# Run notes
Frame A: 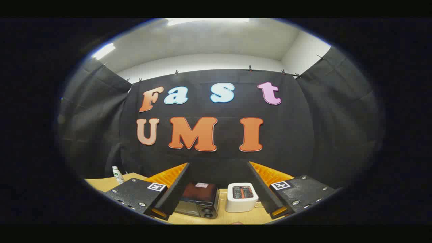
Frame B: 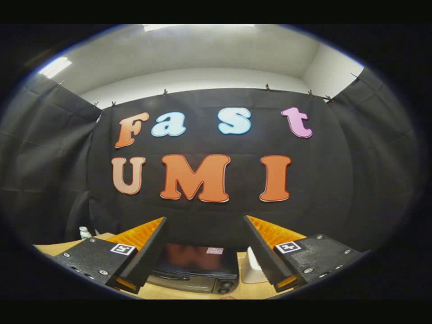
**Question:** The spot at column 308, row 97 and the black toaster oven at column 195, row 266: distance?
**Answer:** about 1.284 metres

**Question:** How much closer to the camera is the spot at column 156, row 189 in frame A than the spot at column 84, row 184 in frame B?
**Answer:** 0.780 metres

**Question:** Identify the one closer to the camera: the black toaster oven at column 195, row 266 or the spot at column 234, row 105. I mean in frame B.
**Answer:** the black toaster oven at column 195, row 266

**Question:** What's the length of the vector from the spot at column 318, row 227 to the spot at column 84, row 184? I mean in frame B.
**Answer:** about 1.733 metres

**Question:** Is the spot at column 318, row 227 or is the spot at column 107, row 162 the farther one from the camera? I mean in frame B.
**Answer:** the spot at column 107, row 162

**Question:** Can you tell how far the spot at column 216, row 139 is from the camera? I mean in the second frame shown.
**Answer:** about 0.811 metres

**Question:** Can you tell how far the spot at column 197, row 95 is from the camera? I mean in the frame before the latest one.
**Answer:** about 0.877 metres

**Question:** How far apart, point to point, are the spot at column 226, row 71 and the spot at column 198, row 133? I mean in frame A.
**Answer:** about 0.682 metres

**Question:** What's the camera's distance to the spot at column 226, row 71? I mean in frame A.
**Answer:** about 0.908 metres

